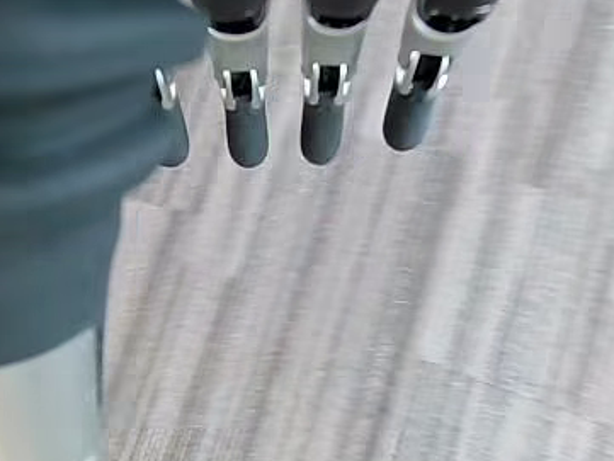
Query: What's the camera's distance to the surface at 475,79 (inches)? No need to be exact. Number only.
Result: 28
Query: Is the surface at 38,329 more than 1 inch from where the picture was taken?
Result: Yes
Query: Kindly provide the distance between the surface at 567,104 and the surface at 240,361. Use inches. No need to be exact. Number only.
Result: 19
